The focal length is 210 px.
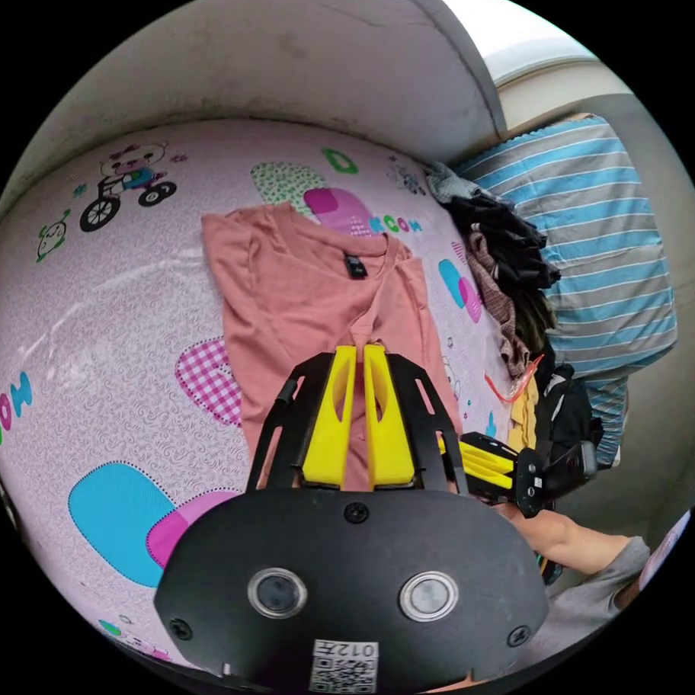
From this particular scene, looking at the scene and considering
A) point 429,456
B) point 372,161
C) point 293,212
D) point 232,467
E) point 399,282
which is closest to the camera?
point 429,456

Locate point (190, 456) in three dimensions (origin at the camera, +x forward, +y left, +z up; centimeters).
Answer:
(15.7, 15.1, -10.3)

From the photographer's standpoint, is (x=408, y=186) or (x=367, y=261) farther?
(x=408, y=186)

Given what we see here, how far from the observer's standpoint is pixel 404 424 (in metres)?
0.078

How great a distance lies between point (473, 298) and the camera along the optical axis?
565 mm

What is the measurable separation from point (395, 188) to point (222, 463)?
0.660 meters

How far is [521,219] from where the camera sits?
0.460m

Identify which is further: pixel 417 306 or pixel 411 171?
pixel 411 171

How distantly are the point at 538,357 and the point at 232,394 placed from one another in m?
0.937

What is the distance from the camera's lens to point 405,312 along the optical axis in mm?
326

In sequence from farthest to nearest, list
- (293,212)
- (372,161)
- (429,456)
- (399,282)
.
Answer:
(372,161) > (399,282) > (293,212) > (429,456)

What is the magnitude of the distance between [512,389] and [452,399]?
42.5 centimetres

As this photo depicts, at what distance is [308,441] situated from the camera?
0.234 ft

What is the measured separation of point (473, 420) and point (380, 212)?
1.632 ft

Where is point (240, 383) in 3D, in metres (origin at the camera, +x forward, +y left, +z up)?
(0.182, 0.099, -0.033)

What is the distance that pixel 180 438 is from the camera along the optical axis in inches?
5.95

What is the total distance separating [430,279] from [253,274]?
14.49 inches

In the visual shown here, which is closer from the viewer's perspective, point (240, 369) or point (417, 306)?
point (240, 369)

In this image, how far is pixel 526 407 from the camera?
1.912 feet

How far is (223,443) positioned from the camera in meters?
0.173

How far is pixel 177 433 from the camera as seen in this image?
0.491 ft

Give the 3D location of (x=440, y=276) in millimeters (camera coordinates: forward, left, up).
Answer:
(469, -223, 171)

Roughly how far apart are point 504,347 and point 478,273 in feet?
0.810
